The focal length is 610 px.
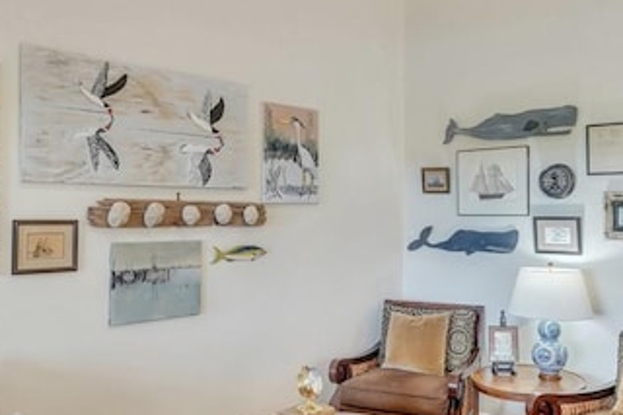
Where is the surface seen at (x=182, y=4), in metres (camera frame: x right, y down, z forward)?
(-0.67, -1.08, 3.32)

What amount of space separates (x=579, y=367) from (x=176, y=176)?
104 inches

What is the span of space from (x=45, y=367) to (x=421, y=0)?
3451 millimetres

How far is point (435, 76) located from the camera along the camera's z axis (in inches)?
174

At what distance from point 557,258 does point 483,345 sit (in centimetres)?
75

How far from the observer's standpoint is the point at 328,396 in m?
4.16

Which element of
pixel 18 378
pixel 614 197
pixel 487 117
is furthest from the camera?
pixel 487 117

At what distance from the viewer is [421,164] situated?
4491 mm

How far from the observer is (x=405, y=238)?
180 inches

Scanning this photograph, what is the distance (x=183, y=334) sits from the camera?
11.0ft

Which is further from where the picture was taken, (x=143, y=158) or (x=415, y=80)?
(x=415, y=80)

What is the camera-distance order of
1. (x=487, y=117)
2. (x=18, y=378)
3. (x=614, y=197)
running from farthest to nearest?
(x=487, y=117) → (x=614, y=197) → (x=18, y=378)

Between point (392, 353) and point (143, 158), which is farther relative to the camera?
point (392, 353)

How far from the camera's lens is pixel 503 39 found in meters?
4.02

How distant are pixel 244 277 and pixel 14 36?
1.66 m

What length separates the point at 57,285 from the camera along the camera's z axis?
2.91 metres

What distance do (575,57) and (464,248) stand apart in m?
1.45

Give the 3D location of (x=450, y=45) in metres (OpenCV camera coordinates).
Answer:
(1.02, -1.17, 4.32)

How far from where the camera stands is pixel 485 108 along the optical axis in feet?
13.5

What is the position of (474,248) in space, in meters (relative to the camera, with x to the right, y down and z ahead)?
(1.13, 0.28, 4.10)

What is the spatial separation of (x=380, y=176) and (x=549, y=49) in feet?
4.74

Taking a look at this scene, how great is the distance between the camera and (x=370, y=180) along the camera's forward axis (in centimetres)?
435

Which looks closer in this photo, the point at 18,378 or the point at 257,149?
the point at 18,378
